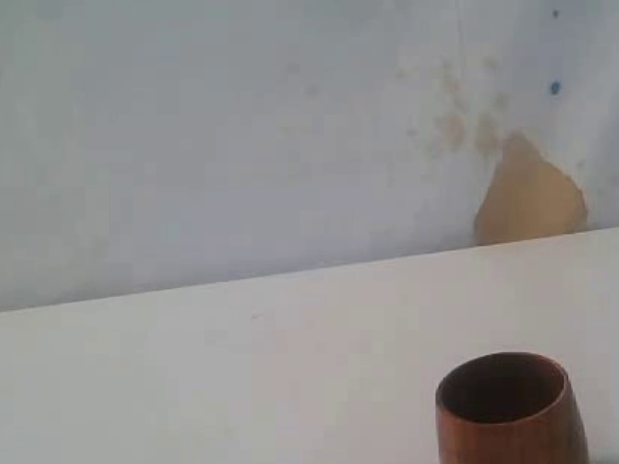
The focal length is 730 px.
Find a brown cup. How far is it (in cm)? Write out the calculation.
Position in the image: (510, 428)
Opposite edges: (442, 463), (582, 428)
Size in pixels = sqrt((582 - 442)^2 + (463 - 428)^2) = 144 px
Actual size ≈ 6.8 cm
Distance from the camera = focal length * actual size / size in pixels = 730 * 6.8 / 144 = 34.5 cm
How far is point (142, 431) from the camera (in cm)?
52.0
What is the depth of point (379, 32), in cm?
65.1
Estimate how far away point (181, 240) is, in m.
0.773
